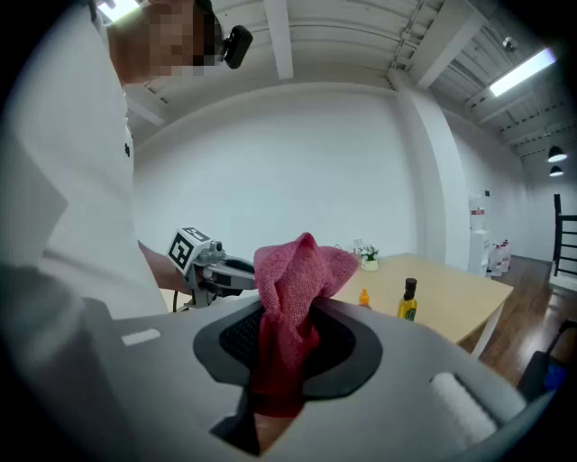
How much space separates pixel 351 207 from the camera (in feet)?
3.68

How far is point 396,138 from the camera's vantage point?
41.51 inches

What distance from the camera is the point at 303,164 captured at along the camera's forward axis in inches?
44.83

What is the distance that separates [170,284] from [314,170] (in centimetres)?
119.8

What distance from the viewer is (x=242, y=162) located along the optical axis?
1.18 metres

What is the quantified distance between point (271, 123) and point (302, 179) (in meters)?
0.68

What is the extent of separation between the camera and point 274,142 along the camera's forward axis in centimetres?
115.0

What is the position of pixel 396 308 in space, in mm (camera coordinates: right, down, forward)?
(442, 333, 436)

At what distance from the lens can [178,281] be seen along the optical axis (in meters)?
0.22

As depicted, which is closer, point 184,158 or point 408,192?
point 408,192

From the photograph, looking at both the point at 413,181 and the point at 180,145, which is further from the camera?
the point at 180,145

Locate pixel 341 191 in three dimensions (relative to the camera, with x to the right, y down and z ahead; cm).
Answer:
(44.1, -32.0, 112.2)

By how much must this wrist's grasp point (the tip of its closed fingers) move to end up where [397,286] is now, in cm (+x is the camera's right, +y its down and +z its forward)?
(58.4, 26.1, 48.8)

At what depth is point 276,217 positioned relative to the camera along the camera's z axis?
1170mm

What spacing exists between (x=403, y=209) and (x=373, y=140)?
2.417 ft

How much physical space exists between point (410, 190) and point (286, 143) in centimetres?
129.8

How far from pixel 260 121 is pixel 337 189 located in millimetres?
1031

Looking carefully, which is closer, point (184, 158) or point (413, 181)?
point (413, 181)

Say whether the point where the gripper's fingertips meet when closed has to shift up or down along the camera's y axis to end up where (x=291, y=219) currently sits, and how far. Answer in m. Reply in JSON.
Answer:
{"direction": "up", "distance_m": 0.129}

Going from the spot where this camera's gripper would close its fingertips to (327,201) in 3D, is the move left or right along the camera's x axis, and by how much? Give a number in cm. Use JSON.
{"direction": "right", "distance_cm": 32.7}

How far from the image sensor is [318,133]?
3.666 ft

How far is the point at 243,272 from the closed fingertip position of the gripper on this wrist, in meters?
0.14

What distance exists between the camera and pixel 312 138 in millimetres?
1124

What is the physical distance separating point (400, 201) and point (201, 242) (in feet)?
4.96

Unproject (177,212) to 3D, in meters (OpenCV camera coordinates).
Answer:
(-1.254, -0.178, 1.249)
